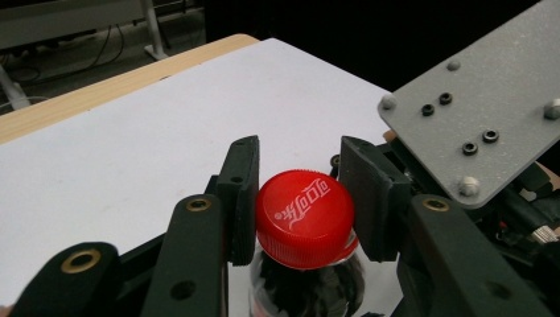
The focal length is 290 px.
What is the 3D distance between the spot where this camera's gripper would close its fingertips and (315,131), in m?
0.31

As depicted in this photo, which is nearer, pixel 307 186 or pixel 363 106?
pixel 307 186

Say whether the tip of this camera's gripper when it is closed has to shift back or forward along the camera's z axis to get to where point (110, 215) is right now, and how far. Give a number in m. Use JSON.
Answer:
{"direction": "forward", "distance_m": 0.186}

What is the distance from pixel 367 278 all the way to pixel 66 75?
6.078 feet

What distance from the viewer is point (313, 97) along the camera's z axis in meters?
0.48

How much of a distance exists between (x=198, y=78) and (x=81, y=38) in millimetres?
1839

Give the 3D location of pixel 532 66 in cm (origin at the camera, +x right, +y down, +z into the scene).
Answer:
(10.3, -3.7, 11.6)

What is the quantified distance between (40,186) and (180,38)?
171.1cm

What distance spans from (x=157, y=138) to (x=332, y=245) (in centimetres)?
34.8

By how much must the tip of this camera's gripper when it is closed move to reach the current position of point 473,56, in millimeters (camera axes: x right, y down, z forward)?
(77, -48, 16)

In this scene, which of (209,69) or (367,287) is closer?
(367,287)

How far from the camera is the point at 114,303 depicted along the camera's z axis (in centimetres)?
6.0

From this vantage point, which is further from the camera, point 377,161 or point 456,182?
point 456,182

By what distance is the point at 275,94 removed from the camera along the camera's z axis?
0.47m

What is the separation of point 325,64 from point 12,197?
19.76 inches

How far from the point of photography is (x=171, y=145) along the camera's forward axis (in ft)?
1.22

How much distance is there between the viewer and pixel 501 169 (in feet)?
0.35

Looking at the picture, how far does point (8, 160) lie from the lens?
13.14 inches

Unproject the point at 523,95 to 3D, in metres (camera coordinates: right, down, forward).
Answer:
(0.096, -0.025, 0.112)

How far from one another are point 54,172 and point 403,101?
1.233 feet

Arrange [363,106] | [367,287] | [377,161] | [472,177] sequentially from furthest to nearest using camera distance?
1. [363,106]
2. [367,287]
3. [472,177]
4. [377,161]

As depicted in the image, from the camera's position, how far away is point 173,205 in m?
0.31

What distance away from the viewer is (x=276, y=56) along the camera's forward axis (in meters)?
0.56

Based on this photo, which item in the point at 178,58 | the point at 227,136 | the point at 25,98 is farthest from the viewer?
the point at 25,98

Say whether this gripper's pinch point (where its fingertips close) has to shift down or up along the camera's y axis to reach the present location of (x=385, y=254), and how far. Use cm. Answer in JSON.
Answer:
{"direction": "down", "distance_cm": 2.6}

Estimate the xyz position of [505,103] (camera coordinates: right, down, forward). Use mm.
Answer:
(90, -22, 114)

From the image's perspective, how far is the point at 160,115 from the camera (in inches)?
16.22
